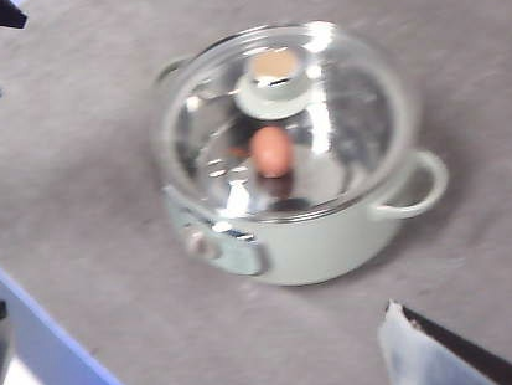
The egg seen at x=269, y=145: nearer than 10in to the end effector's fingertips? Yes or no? No
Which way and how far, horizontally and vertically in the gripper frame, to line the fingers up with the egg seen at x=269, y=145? 2.6in to the right; 2.4in down
